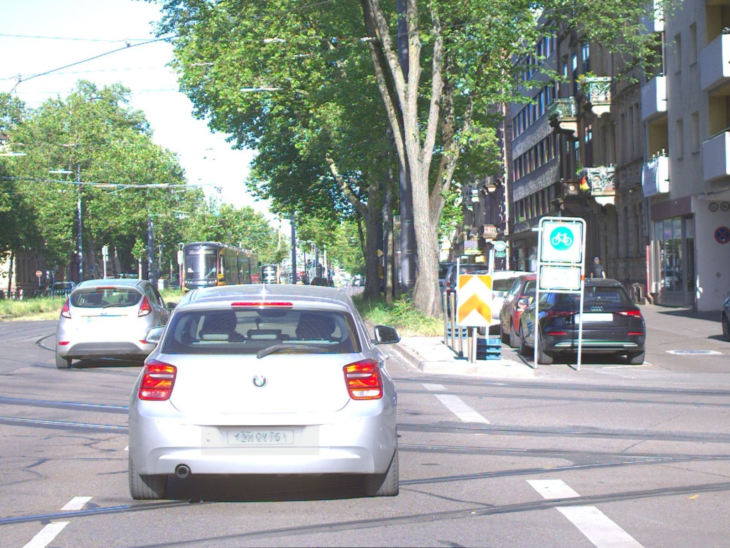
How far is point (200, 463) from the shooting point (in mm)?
9258

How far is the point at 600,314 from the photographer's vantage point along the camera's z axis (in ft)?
84.2

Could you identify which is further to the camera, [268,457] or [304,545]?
[268,457]

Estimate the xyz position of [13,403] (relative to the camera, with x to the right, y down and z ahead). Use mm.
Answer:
(-4075, 1490, 18065)

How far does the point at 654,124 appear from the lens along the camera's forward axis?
5964cm

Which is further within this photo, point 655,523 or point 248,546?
point 655,523

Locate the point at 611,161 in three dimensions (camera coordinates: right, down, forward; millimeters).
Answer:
(11048, -5023, 70243)

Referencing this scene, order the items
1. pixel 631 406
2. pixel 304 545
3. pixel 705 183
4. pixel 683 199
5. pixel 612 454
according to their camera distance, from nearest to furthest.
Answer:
pixel 304 545, pixel 612 454, pixel 631 406, pixel 705 183, pixel 683 199

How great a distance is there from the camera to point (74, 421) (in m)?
15.8

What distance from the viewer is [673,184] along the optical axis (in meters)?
53.9

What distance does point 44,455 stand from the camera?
510 inches

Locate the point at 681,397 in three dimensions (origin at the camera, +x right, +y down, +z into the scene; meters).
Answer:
(3.73, 1.44, 18.40)

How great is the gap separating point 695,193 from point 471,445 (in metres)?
40.1

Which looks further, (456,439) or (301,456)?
(456,439)

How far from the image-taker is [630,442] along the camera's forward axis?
13.7m

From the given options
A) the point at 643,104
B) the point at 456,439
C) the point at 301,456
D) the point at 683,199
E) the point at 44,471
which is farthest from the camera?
the point at 643,104

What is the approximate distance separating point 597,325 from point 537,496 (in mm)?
15107

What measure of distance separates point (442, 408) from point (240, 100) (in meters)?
54.8

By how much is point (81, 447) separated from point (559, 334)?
1319 centimetres

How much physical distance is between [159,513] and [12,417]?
7.00 m

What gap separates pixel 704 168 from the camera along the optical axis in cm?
5065

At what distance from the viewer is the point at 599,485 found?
10971 mm

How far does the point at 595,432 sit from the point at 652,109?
46.6m
